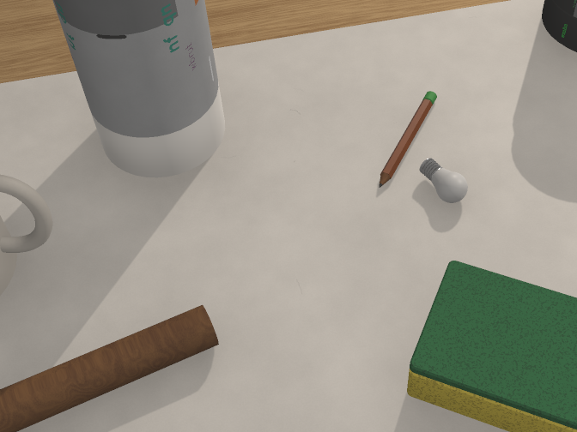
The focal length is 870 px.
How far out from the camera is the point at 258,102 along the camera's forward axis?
0.63 m

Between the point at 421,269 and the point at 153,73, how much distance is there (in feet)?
0.66

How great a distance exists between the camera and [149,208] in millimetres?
573

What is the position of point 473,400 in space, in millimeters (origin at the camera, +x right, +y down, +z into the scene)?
(97, 97, 452)

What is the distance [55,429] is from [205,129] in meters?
0.21

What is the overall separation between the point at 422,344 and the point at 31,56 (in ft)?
4.34

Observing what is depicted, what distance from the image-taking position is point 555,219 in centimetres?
54.8

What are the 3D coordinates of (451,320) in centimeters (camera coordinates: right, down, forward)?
(8.8, 5.7, 46.8)

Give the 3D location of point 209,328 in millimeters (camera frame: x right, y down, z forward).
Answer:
(-44, 64, 488)

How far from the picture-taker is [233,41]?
5.247 feet

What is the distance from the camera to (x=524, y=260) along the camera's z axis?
53.1cm

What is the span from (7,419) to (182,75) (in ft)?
0.73

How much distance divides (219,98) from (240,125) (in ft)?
0.11

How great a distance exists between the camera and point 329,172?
58.3 centimetres

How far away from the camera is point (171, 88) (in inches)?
20.93

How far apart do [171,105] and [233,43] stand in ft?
3.56

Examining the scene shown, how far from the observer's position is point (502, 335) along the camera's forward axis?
0.46 m

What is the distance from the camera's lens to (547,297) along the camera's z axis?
473 mm
